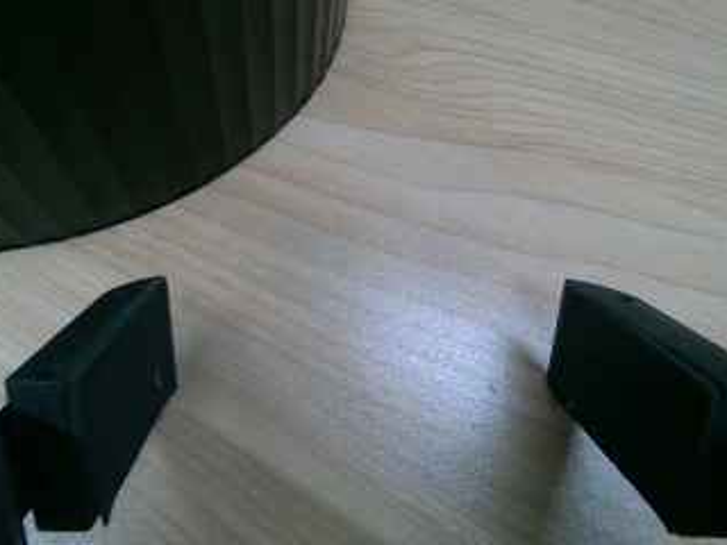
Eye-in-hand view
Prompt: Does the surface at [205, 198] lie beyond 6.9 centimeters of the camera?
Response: Yes

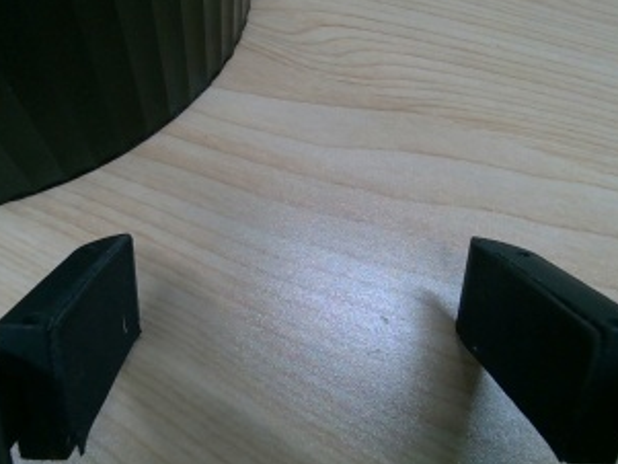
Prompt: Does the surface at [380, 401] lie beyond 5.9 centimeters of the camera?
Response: Yes

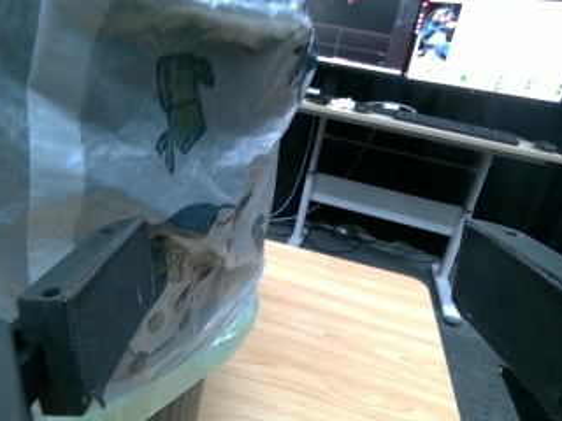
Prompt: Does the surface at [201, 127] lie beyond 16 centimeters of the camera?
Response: No

